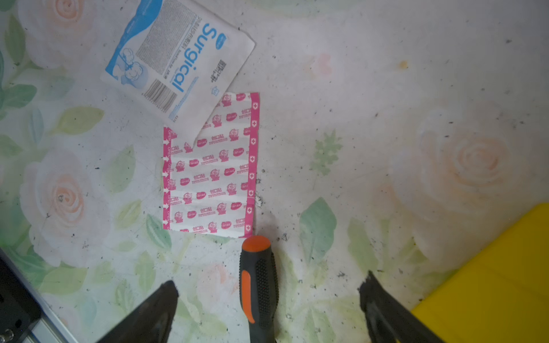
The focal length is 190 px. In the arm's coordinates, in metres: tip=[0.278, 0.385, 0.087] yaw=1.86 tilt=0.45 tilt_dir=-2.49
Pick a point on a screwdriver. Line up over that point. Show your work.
Screwdriver: at (258, 268)
Going straight down, the gripper lands at: (281, 238)
Offset right in the image ~ -0.014 m
Offset up in the image ~ -0.012 m
Image right, in the arm's axes = (cos(yaw), sin(yaw)) = (cos(1.86), sin(1.86)) = (-0.285, 0.958)
Image up, in the arm's axes = (-sin(yaw), cos(yaw)) = (-0.958, -0.285)
Move = offset right * image right + offset up * image up = -0.014 * (-0.285, 0.958) + (-0.012) * (-0.958, -0.285) = (0.015, -0.010) m
Target = tip + move = (0.278, 0.385) + (0.015, -0.010) = (0.293, 0.375) m
Length of the move = sqrt(0.015**2 + (-0.010)**2) = 0.018 m
Lined up to begin with (within 0.02 m)? 0.018 < 0.02, so yes
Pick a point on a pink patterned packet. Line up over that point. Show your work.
Pink patterned packet: at (208, 172)
Going straight down, the gripper lands at: (281, 238)
Offset right in the image ~ -0.064 m
Offset up in the image ~ 0.052 m
Image right, in the arm's axes = (cos(yaw), sin(yaw)) = (cos(1.86), sin(1.86)) = (-0.285, 0.958)
Image up, in the arm's axes = (-sin(yaw), cos(yaw)) = (-0.958, -0.285)
Move = offset right * image right + offset up * image up = -0.064 * (-0.285, 0.958) + 0.052 * (-0.958, -0.285) = (-0.032, -0.076) m
Target = tip + move = (0.278, 0.385) + (-0.032, -0.076) = (0.246, 0.309) m
Length of the move = sqrt((-0.032)**2 + (-0.076)**2) = 0.082 m
Lined up to begin with (within 0.02 m)? 0.082 >= 0.02, so no
